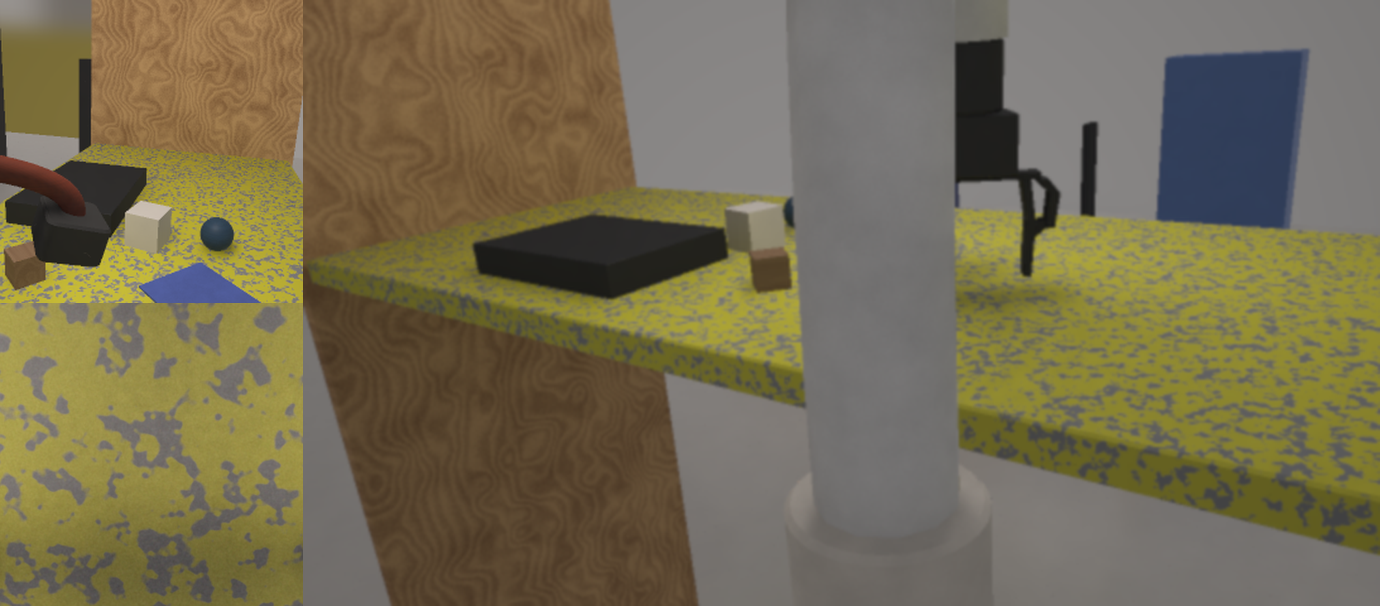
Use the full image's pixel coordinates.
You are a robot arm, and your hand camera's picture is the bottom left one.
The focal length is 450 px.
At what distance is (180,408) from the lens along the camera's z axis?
125 mm

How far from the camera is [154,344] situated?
0.395ft

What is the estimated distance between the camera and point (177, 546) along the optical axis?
0.138 meters

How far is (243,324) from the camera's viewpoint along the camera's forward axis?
0.390 feet

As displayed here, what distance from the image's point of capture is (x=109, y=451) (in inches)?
5.07

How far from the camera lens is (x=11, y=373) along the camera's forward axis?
122 mm
